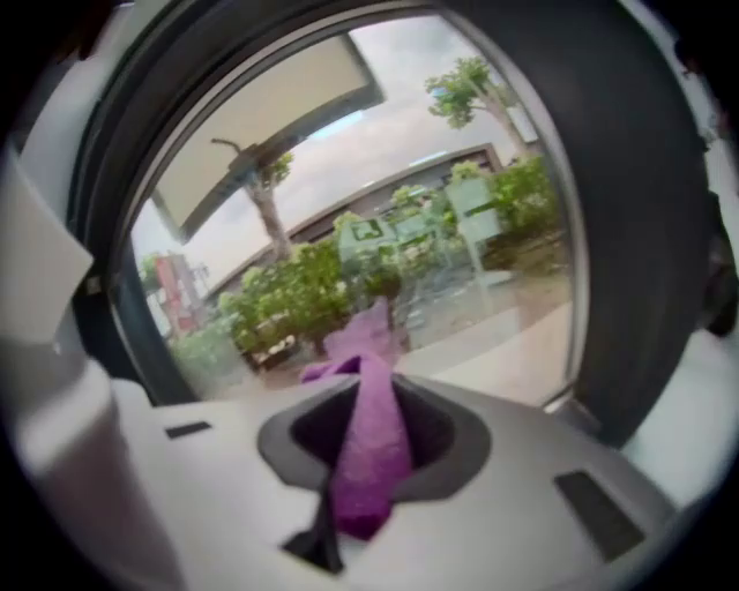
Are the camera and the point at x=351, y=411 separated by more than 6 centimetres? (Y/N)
Y

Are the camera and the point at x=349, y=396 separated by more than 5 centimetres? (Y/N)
Y

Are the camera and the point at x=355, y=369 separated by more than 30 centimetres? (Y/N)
N

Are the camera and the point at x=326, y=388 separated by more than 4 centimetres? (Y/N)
Y

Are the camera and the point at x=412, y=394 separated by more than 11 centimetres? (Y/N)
N

